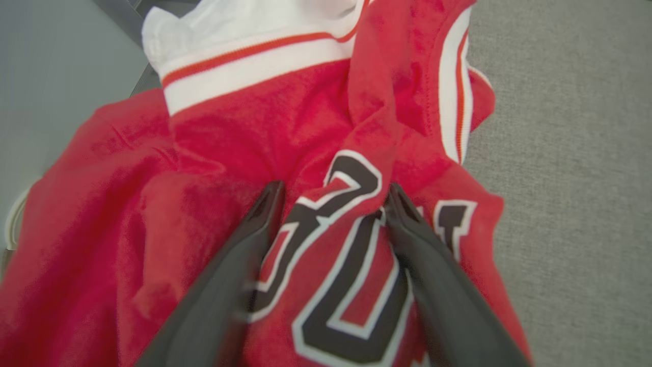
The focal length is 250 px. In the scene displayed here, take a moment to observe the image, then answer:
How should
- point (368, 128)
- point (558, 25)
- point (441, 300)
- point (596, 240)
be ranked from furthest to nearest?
1. point (558, 25)
2. point (596, 240)
3. point (368, 128)
4. point (441, 300)

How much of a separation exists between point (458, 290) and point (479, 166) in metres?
0.091

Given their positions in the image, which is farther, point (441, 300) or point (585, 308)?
point (585, 308)

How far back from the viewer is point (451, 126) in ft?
0.353

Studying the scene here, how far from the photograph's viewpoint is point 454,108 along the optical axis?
10.8 cm

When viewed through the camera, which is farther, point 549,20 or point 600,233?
point 549,20

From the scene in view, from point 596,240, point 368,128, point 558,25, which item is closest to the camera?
point 368,128

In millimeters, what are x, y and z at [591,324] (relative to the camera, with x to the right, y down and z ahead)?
(125, 70, 108)

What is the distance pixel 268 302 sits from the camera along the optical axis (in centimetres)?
7.1

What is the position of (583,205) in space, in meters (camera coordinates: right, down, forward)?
(0.132, 0.016, 0.121)

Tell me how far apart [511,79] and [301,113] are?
13.0cm

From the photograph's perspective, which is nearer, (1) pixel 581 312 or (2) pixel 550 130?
(1) pixel 581 312

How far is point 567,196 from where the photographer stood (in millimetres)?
123

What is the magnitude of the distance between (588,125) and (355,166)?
0.145 meters

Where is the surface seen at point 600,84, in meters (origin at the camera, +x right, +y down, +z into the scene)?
(0.164, -0.054, 0.139)

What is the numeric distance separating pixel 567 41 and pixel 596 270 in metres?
0.139

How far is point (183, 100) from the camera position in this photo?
93mm

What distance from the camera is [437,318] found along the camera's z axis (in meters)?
0.062

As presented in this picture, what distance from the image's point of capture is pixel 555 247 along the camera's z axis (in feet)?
0.386

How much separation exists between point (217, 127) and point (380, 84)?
68 mm

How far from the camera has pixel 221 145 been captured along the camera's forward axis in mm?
103

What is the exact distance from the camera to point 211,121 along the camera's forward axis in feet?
0.318
